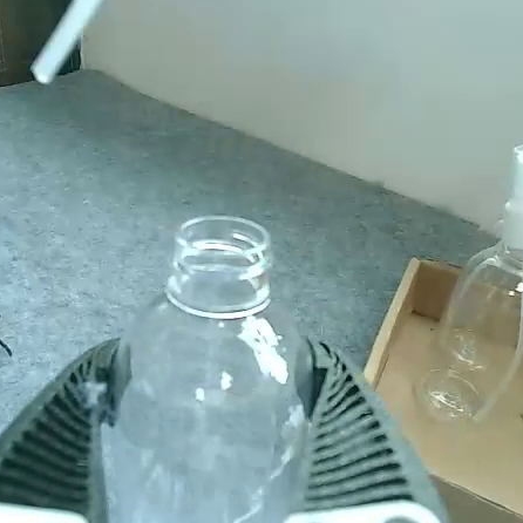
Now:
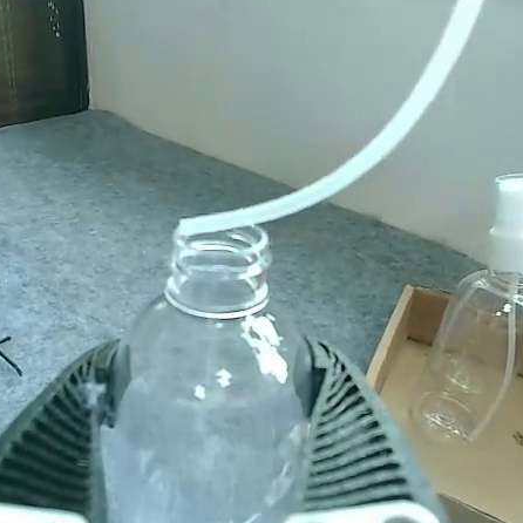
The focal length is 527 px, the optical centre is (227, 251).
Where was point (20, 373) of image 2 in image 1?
[10, 353]
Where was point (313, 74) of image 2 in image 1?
[316, 30]
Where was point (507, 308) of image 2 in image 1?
[520, 288]
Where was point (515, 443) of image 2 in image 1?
[522, 422]
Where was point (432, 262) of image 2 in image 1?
[437, 230]
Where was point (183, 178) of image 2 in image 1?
[179, 143]
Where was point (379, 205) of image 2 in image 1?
[383, 171]
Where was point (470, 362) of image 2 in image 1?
[478, 341]
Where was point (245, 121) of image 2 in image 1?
[244, 81]
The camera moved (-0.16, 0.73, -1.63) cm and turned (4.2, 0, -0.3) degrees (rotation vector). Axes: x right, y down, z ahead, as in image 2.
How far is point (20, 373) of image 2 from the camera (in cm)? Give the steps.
Match in image 1: (10, 353)
Lens distortion: small
With the camera's turn undone = (10, 353) rotated by (-4.2, 0, 0.3) degrees = (6, 393)
Shift in y = 393 − 373 = 20 px
Pixels from centre = 393 − 251 = 142 px
Depth = (focal length × move down − pixels from centre × move ahead) / shift = (527 × 0.73 − 142 × (-1.63)) / 20 = (384.71 − (-231.46)) / 20 = 616.17 / 20 = 30.8 cm
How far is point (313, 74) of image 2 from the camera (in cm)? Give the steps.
Match in image 1: (316, 30)
Lens distortion: small
With the camera's turn undone = (316, 30) rotated by (-4.2, 0, 0.3) degrees = (315, 75)
Shift in x = 315 − 313 = 2 px, too small to triangulate
Depth ≈ 51.5 cm
